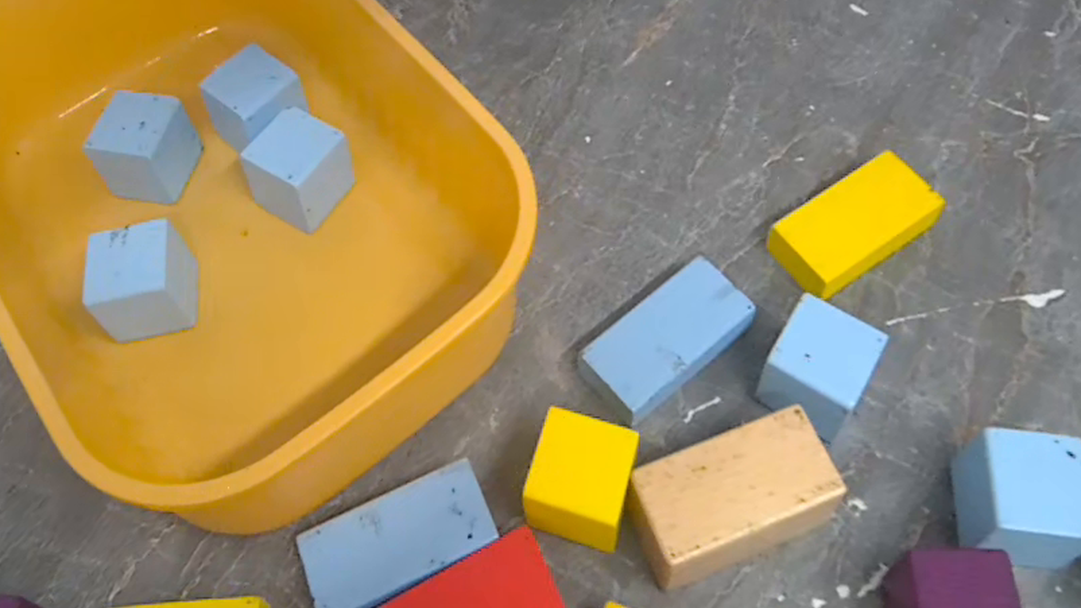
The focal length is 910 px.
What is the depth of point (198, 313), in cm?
35.0
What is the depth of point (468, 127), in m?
0.317
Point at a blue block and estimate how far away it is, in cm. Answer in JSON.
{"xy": [646, 356], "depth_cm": 31.7}
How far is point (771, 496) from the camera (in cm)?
27.3
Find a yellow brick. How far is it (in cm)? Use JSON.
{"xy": [870, 216], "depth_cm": 34.2}
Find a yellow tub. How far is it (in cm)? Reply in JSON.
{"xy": [223, 423], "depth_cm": 32.5}
